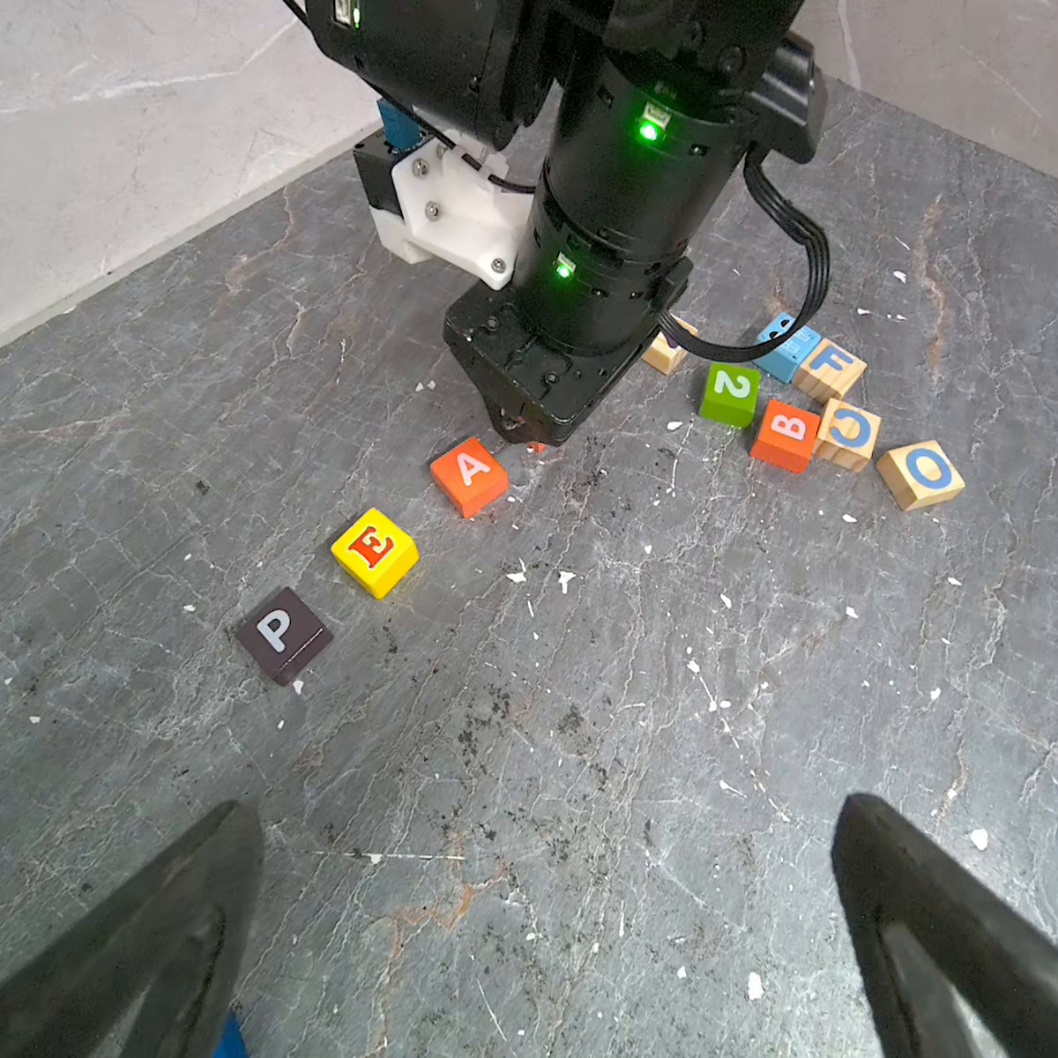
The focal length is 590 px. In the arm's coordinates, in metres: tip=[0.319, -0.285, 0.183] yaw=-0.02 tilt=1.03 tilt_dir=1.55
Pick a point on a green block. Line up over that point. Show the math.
Green block: at (734, 383)
Spot straight below the gripper: (546, 877)
Error right in the picture ≈ 0.107 m
Error up in the picture ≈ 0.229 m
Picture right, in the arm's axes = (cos(yaw), sin(yaw)) = (cos(-0.02), sin(-0.02)) = (1.000, -0.020)
Picture up, in the arm's axes = (-sin(yaw), cos(yaw)) = (0.020, 1.000)
Move = error right · picture right + error up · picture up = 0.107 · (1.000, -0.020) + 0.229 · (0.020, 1.000) = (0.112, 0.227) m
Goal = tip + move = (0.319, -0.285) + (0.112, 0.227) = (0.431, -0.058) m
Distance to move = √(0.112² + 0.227²) = 0.253 m
Lined up before the move (within 0.02 m)? 0.253 ≥ 0.02, so no
